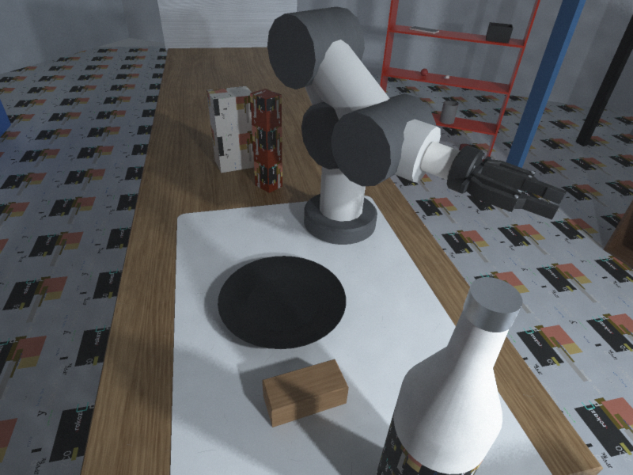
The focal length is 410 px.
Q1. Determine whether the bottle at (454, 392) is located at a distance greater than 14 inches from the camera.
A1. Nope.

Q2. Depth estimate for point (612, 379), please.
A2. About 52.2 inches.

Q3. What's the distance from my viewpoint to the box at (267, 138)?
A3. About 32.4 inches.

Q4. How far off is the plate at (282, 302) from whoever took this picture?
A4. About 25.2 inches.

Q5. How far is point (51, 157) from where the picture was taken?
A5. About 92.3 inches.

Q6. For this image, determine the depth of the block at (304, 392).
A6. About 19.1 inches.

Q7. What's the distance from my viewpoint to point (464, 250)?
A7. About 71.8 inches.

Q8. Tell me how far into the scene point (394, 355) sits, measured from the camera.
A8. About 22.6 inches.

